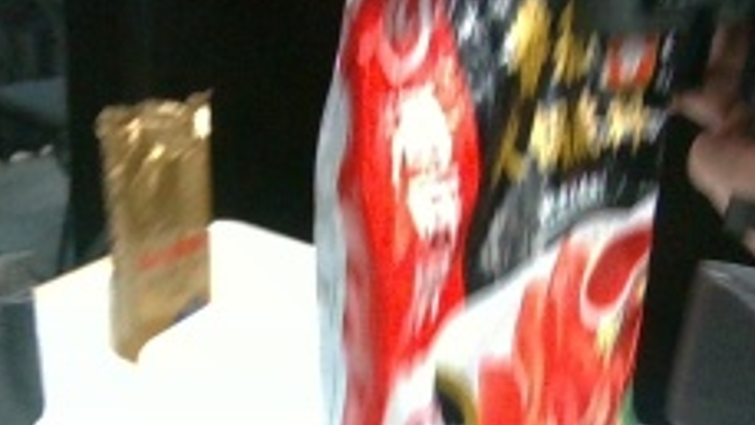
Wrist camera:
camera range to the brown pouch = 41 centimeters
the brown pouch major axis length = 14 centimeters
